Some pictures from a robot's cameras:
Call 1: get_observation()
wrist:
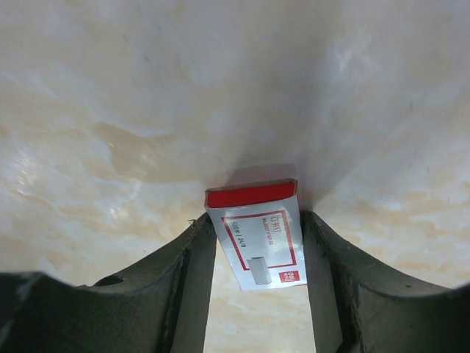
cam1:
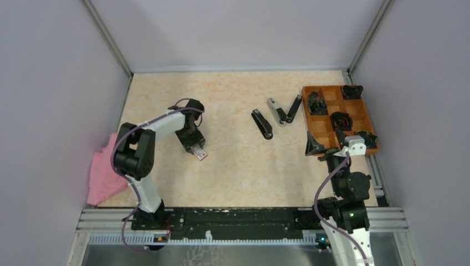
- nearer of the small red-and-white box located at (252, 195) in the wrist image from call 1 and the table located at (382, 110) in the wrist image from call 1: The table.
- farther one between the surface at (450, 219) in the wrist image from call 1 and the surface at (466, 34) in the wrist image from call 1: The surface at (450, 219) in the wrist image from call 1.
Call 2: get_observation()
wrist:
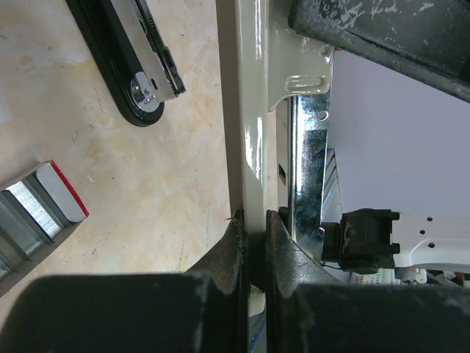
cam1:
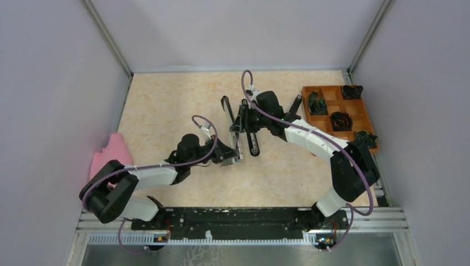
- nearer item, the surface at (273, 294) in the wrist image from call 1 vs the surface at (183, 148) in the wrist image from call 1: The surface at (183, 148) in the wrist image from call 1.
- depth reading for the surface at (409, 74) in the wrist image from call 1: 9.9 centimeters.
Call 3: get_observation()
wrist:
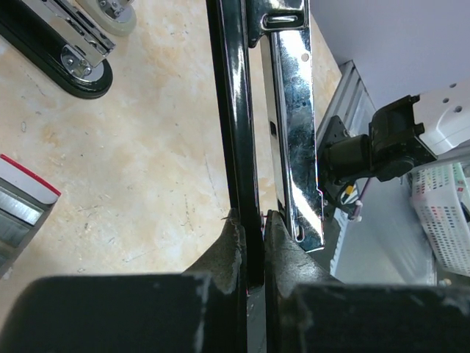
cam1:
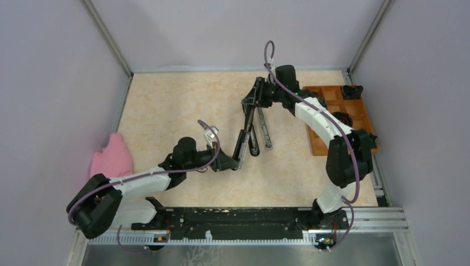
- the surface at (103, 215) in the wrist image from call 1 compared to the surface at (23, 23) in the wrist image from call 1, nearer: The surface at (23, 23) in the wrist image from call 1.
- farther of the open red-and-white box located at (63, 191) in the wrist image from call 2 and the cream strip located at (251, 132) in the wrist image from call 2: The open red-and-white box.
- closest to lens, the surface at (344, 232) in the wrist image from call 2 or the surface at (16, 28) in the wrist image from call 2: The surface at (16, 28) in the wrist image from call 2.
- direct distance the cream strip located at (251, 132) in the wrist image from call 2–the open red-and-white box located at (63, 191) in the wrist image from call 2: 12.9 centimeters.
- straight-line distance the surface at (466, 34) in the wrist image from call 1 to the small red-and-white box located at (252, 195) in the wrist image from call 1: 9.1 centimeters.
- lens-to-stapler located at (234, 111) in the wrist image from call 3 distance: 10.2 centimeters.
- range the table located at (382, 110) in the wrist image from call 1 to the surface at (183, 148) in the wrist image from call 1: 7.5 centimeters.
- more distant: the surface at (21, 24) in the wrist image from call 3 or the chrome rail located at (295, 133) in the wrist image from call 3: The surface at (21, 24) in the wrist image from call 3.
